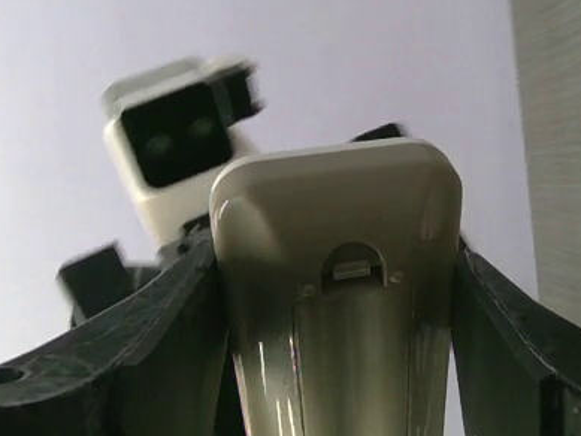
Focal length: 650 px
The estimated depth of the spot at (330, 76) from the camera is 83 centimeters.
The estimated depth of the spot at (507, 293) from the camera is 11 centimeters.
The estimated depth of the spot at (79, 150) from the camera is 83 centimeters.
